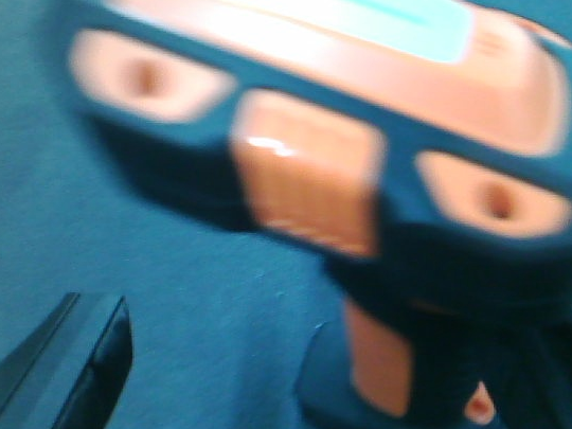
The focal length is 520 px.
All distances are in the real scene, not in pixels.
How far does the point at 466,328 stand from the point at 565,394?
0.087ft

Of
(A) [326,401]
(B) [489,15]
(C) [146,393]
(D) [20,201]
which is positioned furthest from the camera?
(D) [20,201]

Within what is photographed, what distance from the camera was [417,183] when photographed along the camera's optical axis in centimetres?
8.8

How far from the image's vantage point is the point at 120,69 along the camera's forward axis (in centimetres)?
9.1

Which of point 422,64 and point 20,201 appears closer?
point 422,64

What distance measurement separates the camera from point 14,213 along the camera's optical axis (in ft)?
1.099

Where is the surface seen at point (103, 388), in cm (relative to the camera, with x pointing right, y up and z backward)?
(-3.0, -2.9, -8.8)

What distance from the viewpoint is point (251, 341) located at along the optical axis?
254 millimetres

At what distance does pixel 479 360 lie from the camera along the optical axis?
0.334 feet

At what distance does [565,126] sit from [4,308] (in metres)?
0.288

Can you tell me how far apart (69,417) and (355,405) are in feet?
0.497

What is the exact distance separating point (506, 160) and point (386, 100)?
2.4 centimetres

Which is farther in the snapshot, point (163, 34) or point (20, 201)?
point (20, 201)

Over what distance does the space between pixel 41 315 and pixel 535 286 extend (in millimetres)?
261

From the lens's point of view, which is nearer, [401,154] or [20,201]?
[401,154]

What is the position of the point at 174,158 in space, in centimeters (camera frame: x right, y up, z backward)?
(-1.9, 1.0, -9.0)

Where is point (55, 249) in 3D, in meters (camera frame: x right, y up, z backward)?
(-0.135, -0.020, -0.310)

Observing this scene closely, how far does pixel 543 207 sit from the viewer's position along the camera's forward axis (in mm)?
88

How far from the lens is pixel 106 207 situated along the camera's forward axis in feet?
1.073

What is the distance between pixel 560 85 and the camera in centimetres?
10.4

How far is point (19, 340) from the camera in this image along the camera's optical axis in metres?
0.274

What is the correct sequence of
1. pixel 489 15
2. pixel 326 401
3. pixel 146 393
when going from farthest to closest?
pixel 146 393 → pixel 326 401 → pixel 489 15

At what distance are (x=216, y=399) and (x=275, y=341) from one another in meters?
0.037
